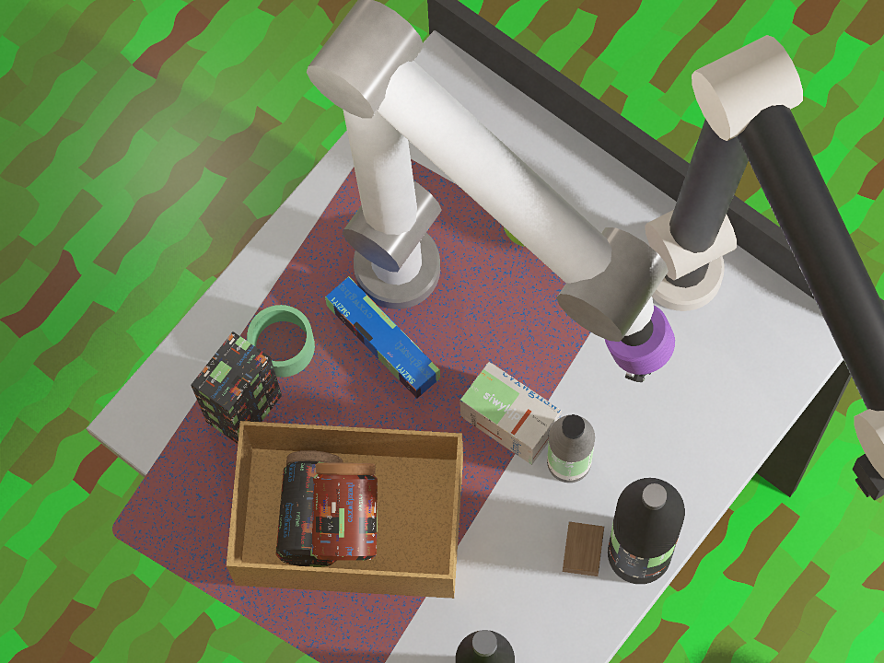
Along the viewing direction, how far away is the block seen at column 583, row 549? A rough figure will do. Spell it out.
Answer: Three hundred ten centimetres
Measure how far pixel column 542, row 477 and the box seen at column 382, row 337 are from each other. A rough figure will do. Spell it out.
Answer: Thirty centimetres
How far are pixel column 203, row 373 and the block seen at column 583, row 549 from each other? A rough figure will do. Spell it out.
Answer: Fifty-seven centimetres
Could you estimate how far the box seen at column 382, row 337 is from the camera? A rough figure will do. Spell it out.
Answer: Three hundred nineteen centimetres
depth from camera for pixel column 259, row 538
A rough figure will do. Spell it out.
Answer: Three hundred fourteen centimetres
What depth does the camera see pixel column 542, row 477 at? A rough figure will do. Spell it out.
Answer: Three hundred sixteen centimetres
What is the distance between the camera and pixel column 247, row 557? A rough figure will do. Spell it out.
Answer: Three hundred thirteen centimetres
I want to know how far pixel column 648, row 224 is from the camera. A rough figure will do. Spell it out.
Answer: Three hundred ten centimetres
